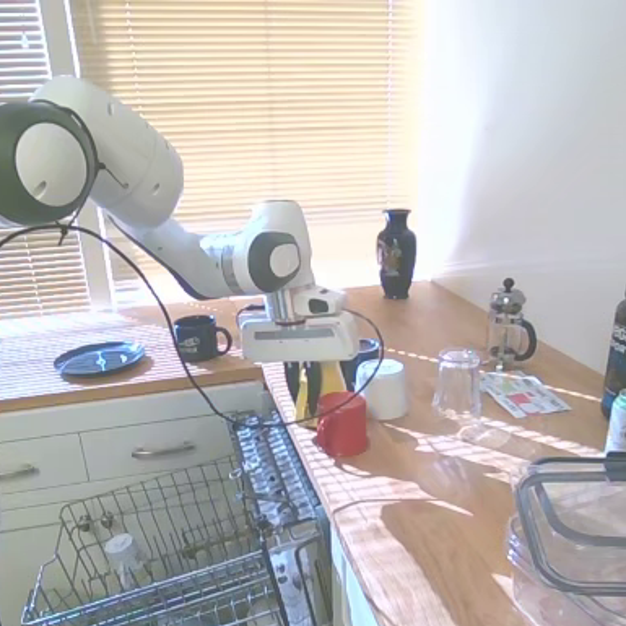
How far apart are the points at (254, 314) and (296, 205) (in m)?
0.192
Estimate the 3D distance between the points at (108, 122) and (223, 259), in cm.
28.0
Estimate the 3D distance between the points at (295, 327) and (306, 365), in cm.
6.6
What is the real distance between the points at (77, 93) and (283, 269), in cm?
36.5
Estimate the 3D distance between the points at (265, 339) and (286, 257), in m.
0.176
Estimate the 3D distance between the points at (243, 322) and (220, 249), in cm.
17.8
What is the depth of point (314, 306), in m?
0.967
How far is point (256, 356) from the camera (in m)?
1.063
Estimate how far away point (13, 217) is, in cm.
55.6
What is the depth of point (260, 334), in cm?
104.6
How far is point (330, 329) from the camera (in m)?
0.989
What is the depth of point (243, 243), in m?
0.876
